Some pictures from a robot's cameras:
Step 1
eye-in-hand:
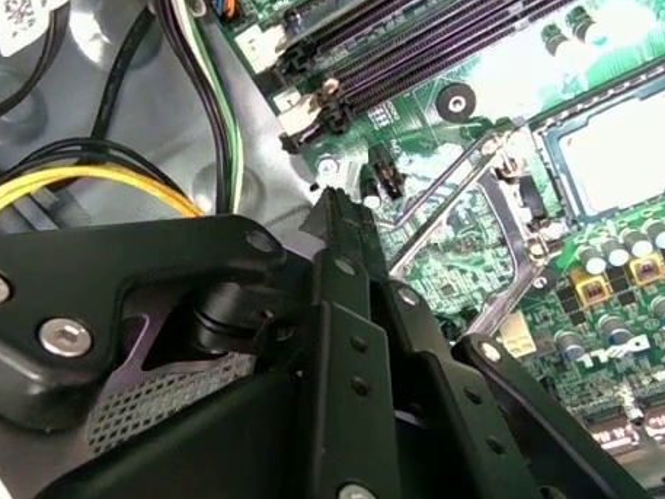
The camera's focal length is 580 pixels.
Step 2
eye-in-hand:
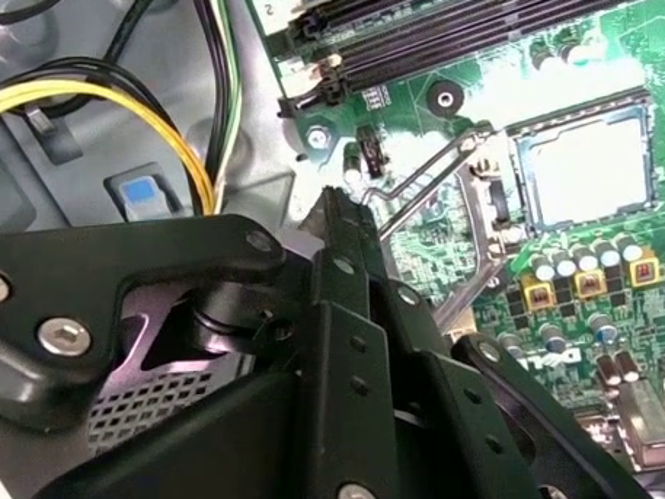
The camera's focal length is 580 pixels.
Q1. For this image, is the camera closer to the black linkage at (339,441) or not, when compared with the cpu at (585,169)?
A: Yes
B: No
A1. A: Yes

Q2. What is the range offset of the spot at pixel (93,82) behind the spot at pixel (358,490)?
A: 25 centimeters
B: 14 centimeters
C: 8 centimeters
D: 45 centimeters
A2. C: 8 centimeters

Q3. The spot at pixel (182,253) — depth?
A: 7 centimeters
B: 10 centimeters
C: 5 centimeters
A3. B: 10 centimeters

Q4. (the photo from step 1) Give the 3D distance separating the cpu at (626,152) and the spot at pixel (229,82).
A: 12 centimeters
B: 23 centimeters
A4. A: 12 centimeters

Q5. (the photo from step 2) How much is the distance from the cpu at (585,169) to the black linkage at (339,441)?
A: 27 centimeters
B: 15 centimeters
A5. B: 15 centimeters

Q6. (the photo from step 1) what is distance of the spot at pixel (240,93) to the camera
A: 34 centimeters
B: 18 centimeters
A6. B: 18 centimeters

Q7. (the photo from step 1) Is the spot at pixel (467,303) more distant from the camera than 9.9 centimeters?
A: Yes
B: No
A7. A: Yes

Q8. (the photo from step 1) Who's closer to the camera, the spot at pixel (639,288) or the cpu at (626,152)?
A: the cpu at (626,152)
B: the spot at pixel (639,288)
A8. A: the cpu at (626,152)

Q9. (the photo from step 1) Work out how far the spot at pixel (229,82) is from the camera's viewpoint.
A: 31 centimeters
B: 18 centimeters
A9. B: 18 centimeters

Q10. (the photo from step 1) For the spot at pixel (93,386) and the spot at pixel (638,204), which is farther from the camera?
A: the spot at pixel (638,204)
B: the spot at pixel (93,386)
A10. A: the spot at pixel (638,204)

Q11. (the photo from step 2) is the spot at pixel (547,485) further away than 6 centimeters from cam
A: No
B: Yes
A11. B: Yes

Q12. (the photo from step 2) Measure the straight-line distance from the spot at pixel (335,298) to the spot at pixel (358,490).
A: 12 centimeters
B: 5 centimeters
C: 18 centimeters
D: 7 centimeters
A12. B: 5 centimeters

